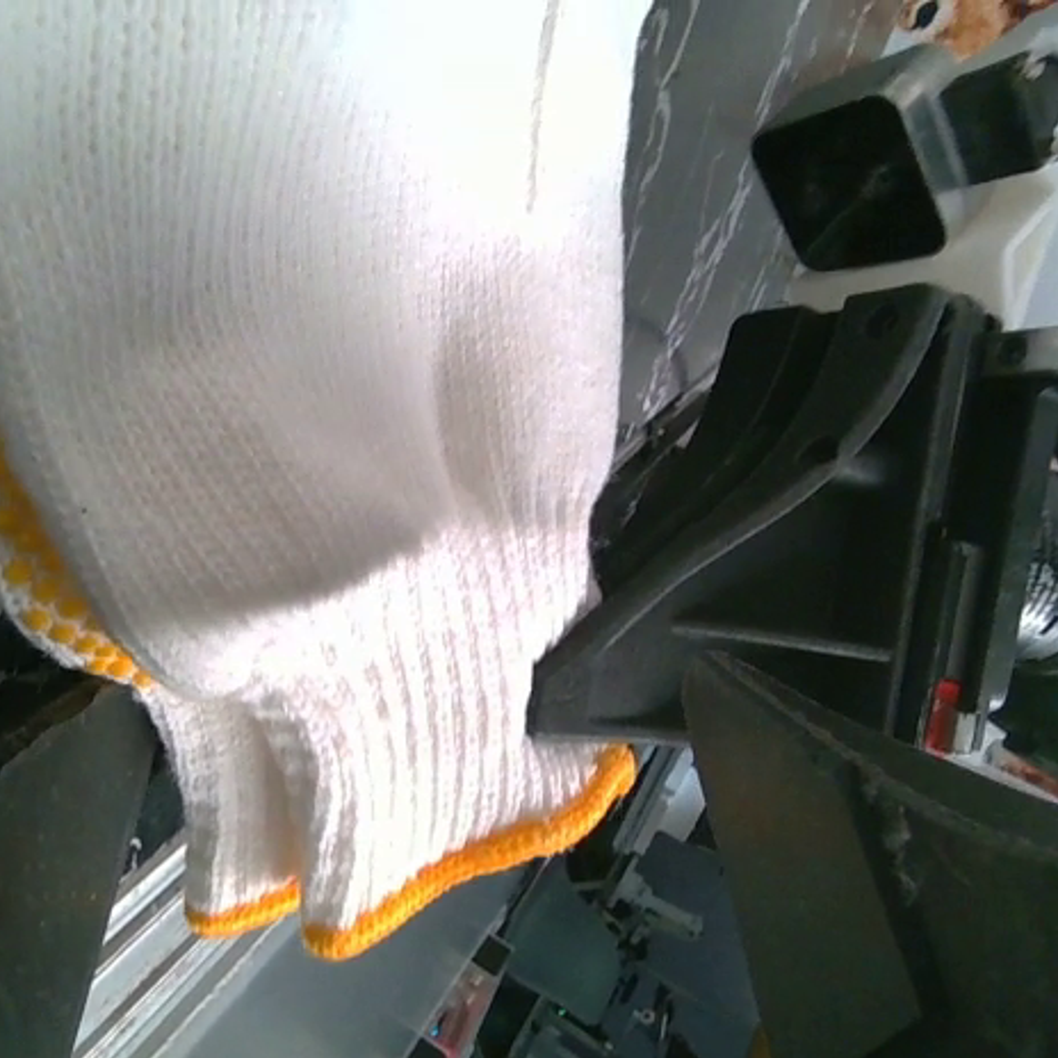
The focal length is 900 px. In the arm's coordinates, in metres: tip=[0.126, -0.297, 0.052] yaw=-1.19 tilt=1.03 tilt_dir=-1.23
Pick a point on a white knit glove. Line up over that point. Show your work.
White knit glove: pixel (251, 274)
Where the gripper would land: (420, 667)
Error right in the picture ~ 0.002 m
Error up in the picture ~ 0.067 m
Picture right, in the arm's axes = (cos(yaw), sin(yaw)) = (cos(-1.19), sin(-1.19)) = (0.372, -0.928)
Picture up, in the arm's axes = (-sin(yaw), cos(yaw)) = (0.928, 0.372)
Move = error right * picture right + error up * picture up = 0.002 * (0.372, -0.928) + 0.067 * (0.928, 0.372) = (0.063, 0.023) m
New position = tip + move = (0.126, -0.297) + (0.063, 0.023) = (0.189, -0.274) m
Distance to move = sqrt(0.063**2 + 0.023**2) = 0.067 m
Already lined up (within 0.02 m)? 0.067 >= 0.02, so no
